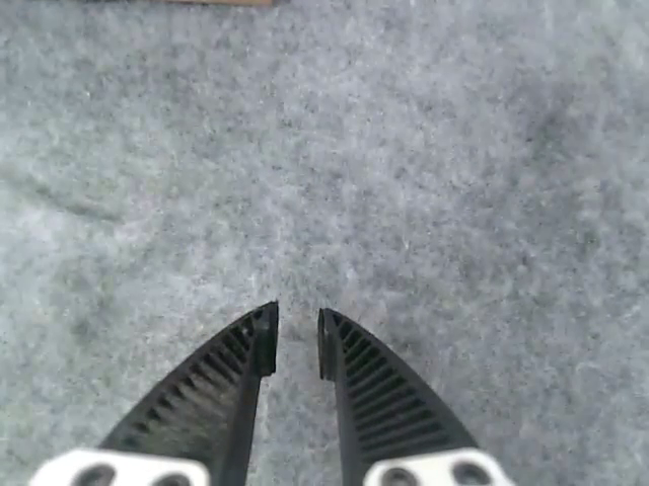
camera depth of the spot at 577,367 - 145 mm.
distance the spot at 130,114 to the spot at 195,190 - 33 mm.
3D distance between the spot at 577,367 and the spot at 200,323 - 119 mm.
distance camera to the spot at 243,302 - 141 mm.
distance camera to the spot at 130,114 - 148 mm.
